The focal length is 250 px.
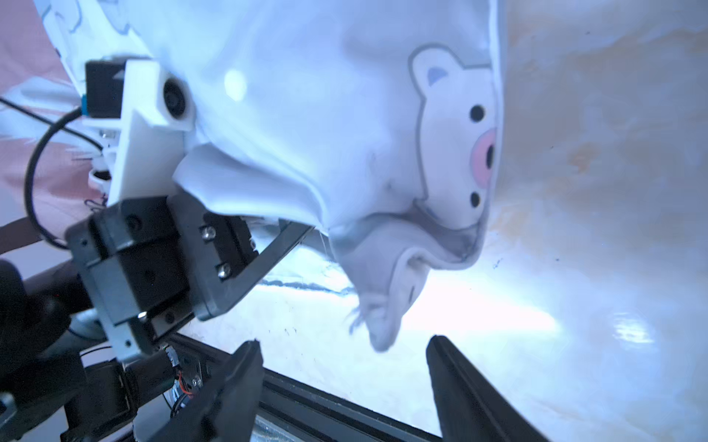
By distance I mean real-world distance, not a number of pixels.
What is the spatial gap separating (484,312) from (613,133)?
4.78 inches

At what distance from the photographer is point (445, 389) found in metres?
0.08

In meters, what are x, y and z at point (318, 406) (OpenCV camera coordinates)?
(-0.031, 0.192, 0.267)

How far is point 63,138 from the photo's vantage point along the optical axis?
0.25m

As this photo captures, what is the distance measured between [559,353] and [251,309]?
12.07 inches

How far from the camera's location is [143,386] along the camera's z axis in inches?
15.16

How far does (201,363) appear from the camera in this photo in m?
0.38

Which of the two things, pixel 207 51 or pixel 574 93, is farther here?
pixel 574 93

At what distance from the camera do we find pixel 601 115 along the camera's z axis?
0.444 ft

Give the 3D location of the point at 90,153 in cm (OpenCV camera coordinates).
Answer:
(-26.4, -6.0, 25.4)

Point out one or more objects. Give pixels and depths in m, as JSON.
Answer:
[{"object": "fabric", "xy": [306, 114], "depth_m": 0.106}]

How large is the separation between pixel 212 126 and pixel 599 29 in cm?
21.0

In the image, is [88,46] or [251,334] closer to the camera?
[88,46]

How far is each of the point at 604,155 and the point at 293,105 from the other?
6.60 inches

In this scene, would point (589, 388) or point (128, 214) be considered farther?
point (589, 388)

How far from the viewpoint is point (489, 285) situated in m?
0.17

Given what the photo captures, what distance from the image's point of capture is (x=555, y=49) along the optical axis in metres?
0.14

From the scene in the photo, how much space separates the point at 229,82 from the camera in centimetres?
10.6
